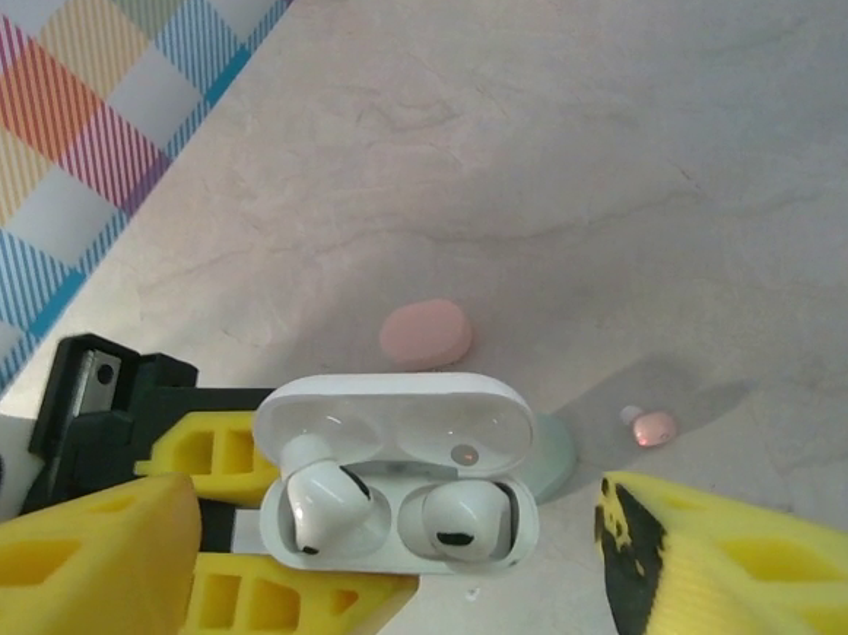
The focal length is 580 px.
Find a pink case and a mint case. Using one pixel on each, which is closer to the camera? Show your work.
Pink case: pixel (425, 333), depth ≈ 36.8 cm
Mint case: pixel (552, 453), depth ≈ 29.9 cm
Comparison: 29.9 < 36.8
Closer: mint case
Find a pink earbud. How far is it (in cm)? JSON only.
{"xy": [654, 428], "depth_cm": 29.5}
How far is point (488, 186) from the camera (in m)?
0.432
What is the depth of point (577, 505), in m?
0.306
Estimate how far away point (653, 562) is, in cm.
7.5
